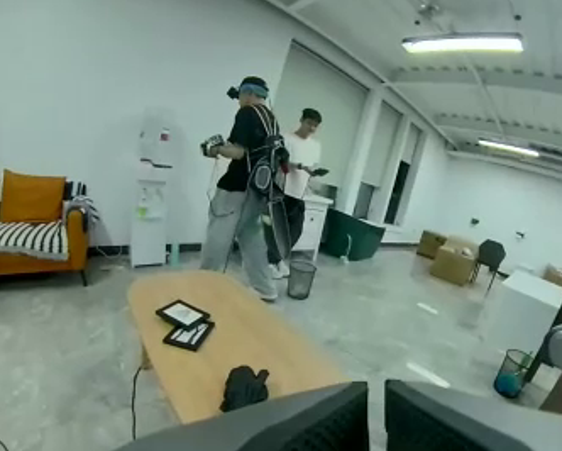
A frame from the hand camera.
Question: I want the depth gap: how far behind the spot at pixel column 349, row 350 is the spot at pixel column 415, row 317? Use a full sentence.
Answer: Depth-wise, the spot at pixel column 415, row 317 exceeds the spot at pixel column 349, row 350 by 1.5 feet.

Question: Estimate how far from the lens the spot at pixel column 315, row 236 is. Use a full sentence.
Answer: From where the picture was taken, the spot at pixel column 315, row 236 is about 9.8 feet away.

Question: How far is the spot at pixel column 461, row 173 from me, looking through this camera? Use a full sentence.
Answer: The distance from the camera to the spot at pixel column 461, row 173 is 15.7 feet.

